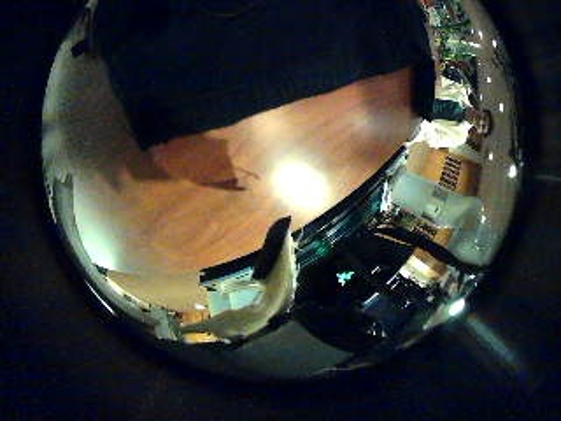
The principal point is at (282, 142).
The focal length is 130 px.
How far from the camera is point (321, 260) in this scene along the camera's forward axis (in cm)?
25.9

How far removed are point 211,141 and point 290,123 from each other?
0.141 feet

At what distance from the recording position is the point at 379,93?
103 millimetres

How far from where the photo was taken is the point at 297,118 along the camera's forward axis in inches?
2.98

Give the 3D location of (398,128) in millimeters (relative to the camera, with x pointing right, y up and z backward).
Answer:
(152, 17, -137)

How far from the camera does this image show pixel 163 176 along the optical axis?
5.3 cm

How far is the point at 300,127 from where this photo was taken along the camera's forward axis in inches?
3.08

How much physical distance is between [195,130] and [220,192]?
0.036m

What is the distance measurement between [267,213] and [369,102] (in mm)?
120

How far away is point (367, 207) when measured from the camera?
0.265 metres

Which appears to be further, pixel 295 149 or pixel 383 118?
pixel 383 118

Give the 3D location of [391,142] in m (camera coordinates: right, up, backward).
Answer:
(0.136, -0.001, -0.136)

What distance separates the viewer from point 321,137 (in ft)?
0.284

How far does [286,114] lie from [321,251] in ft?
1.073

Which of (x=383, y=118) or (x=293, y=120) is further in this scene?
(x=383, y=118)

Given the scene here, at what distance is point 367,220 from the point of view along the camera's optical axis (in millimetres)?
292

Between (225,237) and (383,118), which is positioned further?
(383,118)

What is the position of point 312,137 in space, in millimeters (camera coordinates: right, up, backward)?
(19, 3, -84)

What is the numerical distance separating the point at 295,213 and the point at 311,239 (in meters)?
0.172

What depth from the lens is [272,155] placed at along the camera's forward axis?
7.5 centimetres

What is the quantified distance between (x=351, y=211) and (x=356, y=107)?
0.780ft
